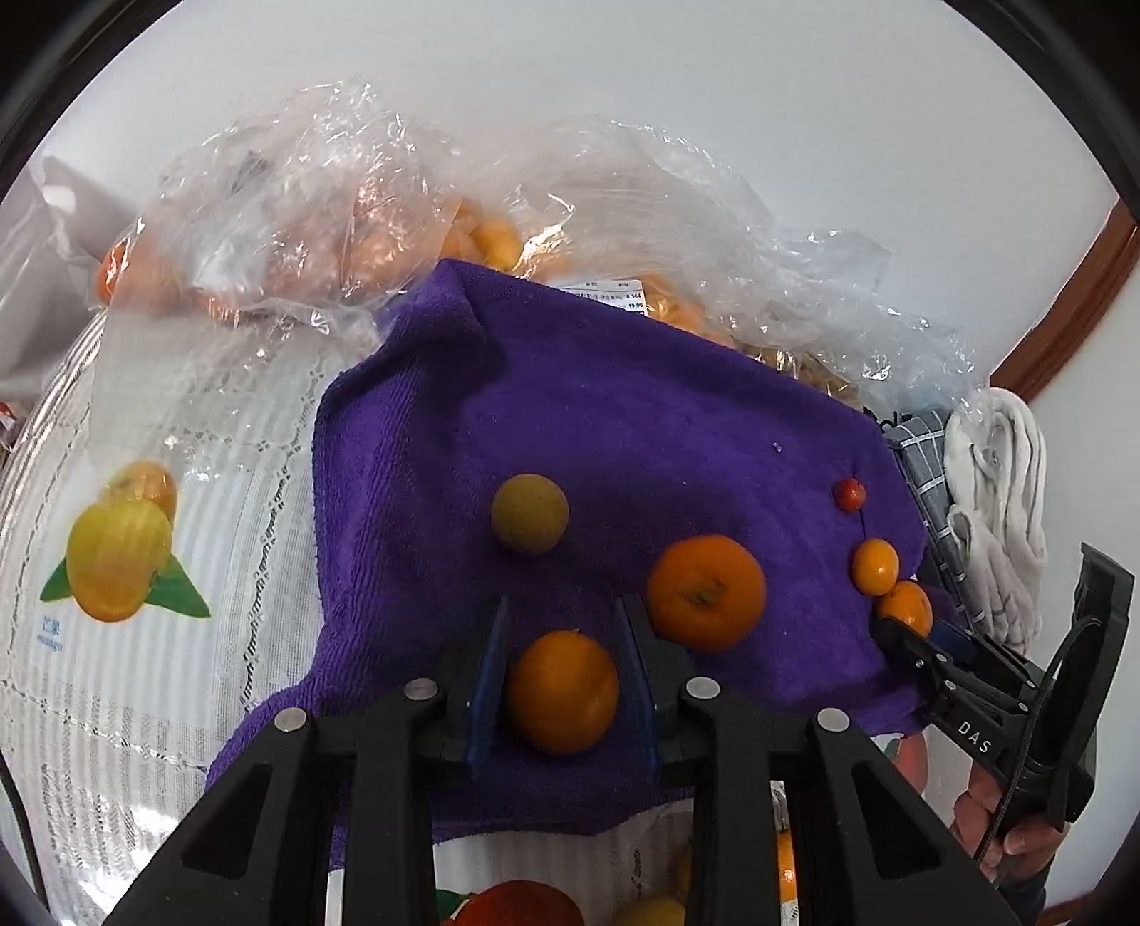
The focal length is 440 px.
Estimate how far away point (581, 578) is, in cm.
15.6
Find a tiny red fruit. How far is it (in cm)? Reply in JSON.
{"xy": [848, 493], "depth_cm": 24.1}
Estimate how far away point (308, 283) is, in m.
0.152
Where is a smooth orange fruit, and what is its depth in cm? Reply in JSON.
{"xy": [563, 683], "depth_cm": 10.8}
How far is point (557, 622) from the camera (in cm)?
14.4
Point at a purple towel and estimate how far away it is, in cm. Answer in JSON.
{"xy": [667, 435], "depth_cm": 21.9}
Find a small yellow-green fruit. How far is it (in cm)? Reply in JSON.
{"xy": [528, 509], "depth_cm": 13.9}
